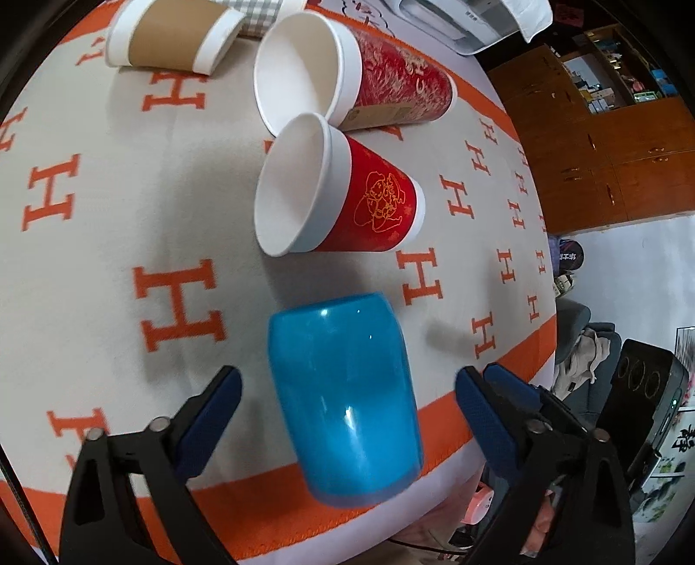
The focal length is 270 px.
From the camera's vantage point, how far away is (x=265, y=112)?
0.482 ft

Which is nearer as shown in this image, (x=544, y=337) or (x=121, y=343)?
(x=121, y=343)

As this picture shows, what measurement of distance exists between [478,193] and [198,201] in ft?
0.977

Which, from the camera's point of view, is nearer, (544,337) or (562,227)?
(544,337)

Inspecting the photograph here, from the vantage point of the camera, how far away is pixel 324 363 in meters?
0.105

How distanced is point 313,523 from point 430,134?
0.378 metres

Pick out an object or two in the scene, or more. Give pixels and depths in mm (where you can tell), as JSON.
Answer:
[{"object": "brown-sleeved cup", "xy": [173, 37]}, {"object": "tall red paper cup", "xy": [360, 72], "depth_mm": 101}, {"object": "glossy blue cup", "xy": [345, 399], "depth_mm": 105}, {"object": "orange-and-cream H-pattern cloth", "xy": [108, 217]}, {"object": "small red paper cup", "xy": [342, 201], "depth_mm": 104}]

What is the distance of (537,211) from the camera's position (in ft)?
1.399

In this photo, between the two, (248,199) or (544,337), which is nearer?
(248,199)

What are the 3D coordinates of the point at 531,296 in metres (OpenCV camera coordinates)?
(0.291, 0.001, 0.350)

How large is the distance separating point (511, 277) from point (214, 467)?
1.236 ft

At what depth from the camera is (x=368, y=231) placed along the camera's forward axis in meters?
0.127

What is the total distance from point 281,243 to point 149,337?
8.5 centimetres

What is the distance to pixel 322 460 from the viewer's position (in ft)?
0.346

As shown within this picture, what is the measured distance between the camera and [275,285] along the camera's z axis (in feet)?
0.491

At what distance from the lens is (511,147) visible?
394 millimetres

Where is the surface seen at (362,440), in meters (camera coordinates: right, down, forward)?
(0.007, 0.063, 0.104)

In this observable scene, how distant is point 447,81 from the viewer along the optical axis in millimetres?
168
